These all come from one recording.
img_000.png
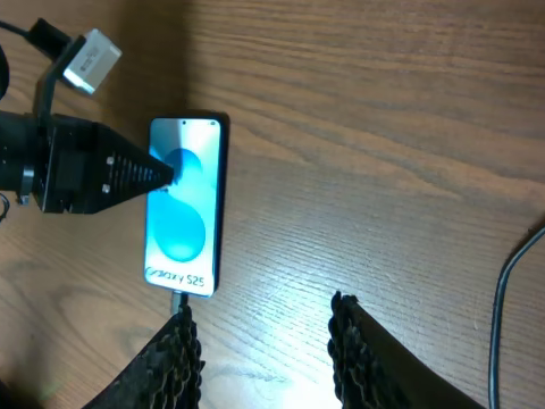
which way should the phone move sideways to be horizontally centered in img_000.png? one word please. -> right
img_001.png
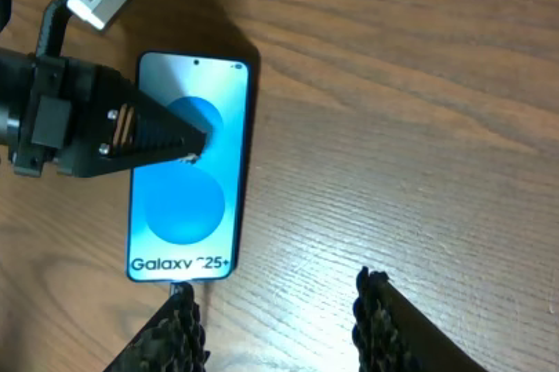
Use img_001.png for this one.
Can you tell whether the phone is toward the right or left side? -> left
